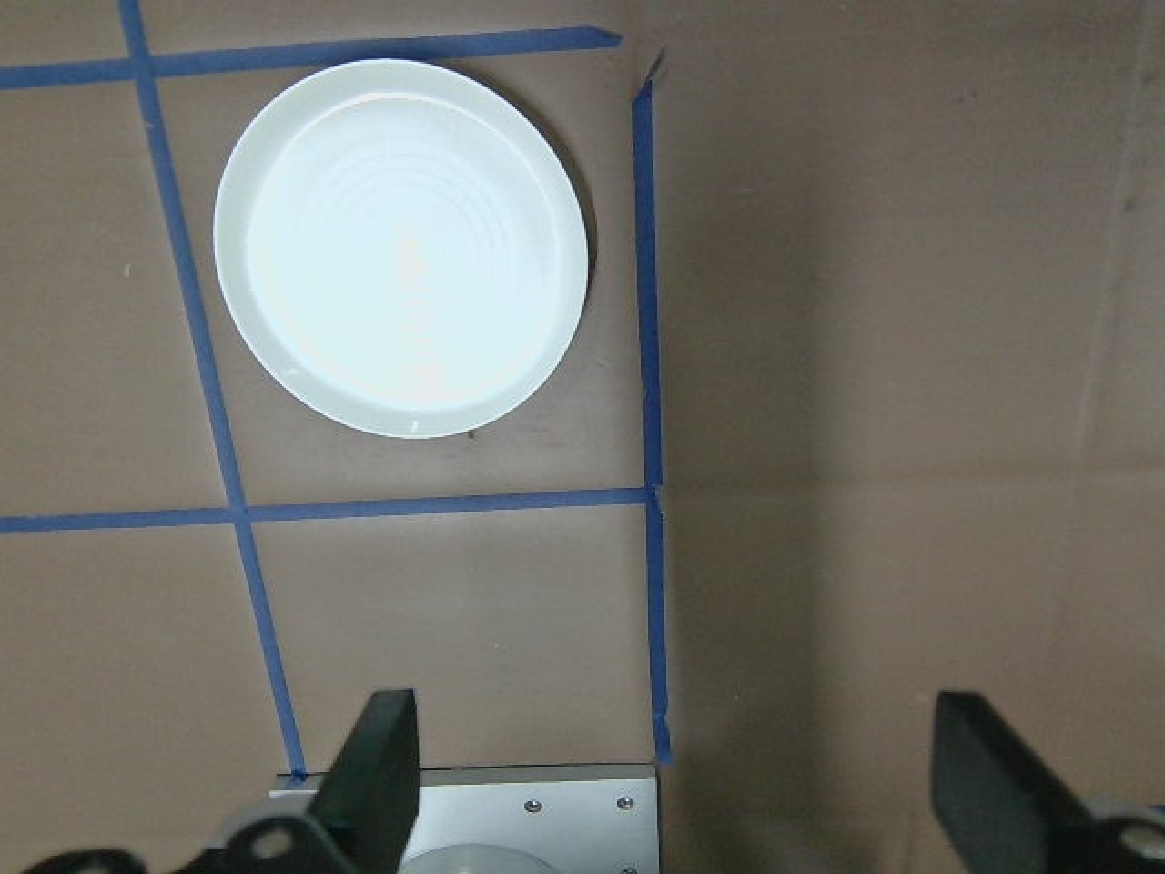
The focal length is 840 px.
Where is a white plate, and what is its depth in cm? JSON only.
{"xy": [403, 237], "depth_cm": 42.6}
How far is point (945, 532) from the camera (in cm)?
48.1
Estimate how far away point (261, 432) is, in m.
0.47
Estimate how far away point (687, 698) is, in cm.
52.3
